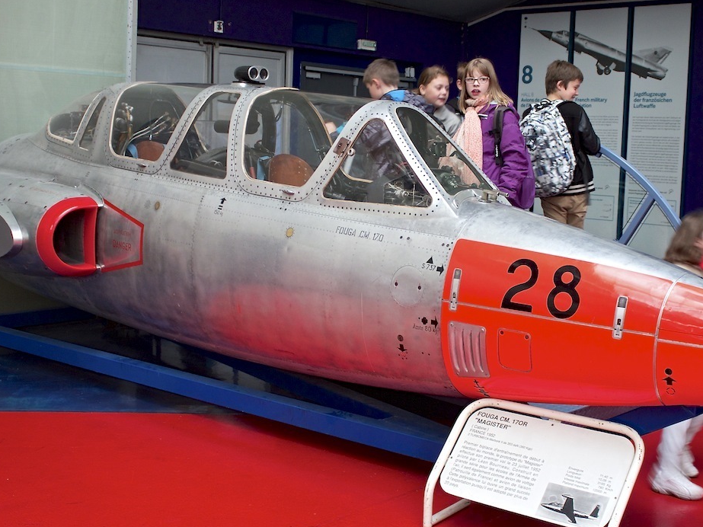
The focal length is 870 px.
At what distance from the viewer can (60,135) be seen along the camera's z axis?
6673 mm

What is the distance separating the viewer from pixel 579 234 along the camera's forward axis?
4.26 meters

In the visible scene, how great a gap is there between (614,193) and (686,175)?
860 millimetres

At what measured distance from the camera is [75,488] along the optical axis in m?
4.48

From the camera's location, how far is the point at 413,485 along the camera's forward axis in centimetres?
465

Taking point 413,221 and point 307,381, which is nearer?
point 413,221

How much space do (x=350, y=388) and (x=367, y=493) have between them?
128cm

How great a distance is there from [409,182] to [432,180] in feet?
0.43

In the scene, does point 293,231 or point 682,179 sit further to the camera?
point 682,179

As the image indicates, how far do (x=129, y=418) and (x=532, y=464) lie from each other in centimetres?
282

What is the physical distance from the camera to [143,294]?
570 centimetres

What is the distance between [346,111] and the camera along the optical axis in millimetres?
5191

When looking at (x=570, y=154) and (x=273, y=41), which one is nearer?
(x=570, y=154)

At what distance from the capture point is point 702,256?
4436mm

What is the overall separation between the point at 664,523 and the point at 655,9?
25.8ft

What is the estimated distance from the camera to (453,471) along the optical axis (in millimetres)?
4077

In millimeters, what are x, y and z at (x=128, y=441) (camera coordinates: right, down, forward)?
(-1324, 1056, 5229)

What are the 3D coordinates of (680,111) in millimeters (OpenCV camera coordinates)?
(3928, -1814, 10335)

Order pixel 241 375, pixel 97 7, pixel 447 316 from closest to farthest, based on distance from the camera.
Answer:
pixel 447 316 → pixel 241 375 → pixel 97 7

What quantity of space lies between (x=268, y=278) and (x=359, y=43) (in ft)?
23.8

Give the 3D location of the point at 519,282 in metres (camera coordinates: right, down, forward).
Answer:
(0.79, 0.09, 4.09)

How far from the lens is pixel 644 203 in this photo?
23.4 feet

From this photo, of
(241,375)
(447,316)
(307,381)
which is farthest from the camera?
(241,375)
